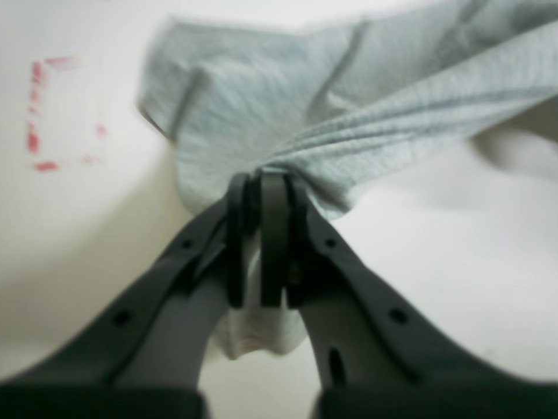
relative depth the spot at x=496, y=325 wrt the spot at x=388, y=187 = -50 mm
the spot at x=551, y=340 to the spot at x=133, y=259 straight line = 349 mm
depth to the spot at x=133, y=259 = 279 mm
